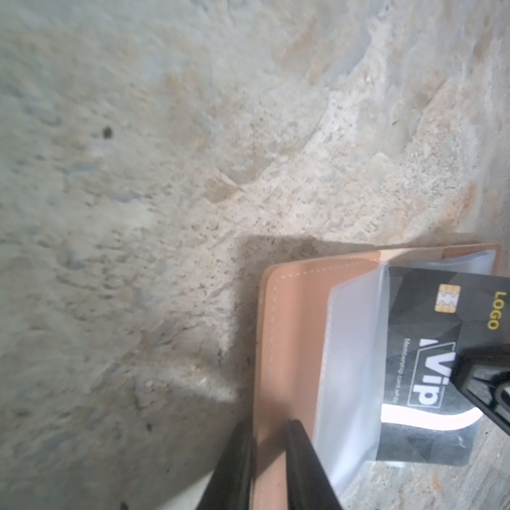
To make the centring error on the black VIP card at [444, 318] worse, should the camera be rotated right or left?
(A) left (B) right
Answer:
(A) left
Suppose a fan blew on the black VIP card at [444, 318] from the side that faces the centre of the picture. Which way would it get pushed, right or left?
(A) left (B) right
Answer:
(B) right
